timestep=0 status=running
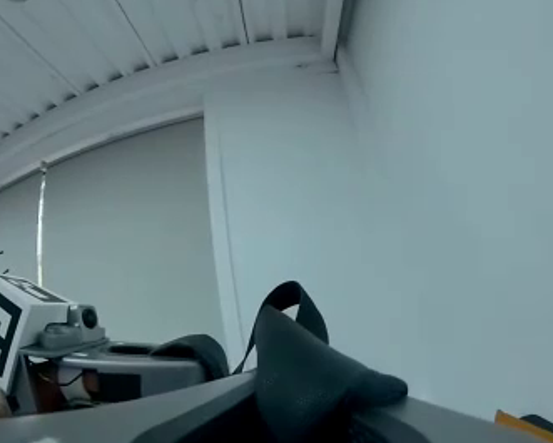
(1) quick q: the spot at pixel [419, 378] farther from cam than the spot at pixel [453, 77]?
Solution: Yes.
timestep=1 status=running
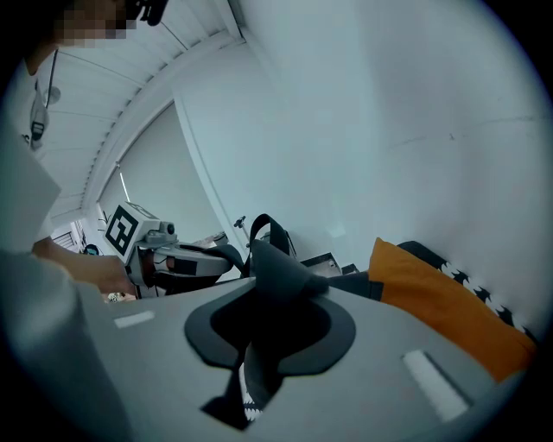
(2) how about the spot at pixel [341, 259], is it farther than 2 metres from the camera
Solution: No.
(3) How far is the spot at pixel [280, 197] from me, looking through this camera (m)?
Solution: 1.22 metres from the camera.
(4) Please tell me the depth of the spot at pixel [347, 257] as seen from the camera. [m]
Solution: 1.24 metres, roughly.
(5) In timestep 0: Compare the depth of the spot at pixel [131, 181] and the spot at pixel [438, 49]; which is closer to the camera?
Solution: I'd say the spot at pixel [438, 49].
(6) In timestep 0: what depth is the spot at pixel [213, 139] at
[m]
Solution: The camera is 1.75 metres from the spot at pixel [213, 139].
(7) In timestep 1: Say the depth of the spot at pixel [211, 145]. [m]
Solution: I'd estimate 1.13 metres.
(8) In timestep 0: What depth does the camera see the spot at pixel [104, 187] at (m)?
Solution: It's roughly 1.95 metres from the lens.
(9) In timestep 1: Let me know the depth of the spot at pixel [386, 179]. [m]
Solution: 0.96 metres.
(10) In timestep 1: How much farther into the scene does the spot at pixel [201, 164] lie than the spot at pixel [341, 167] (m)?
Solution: Just about 0.16 metres.
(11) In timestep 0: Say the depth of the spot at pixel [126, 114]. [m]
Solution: That's 1.95 metres.
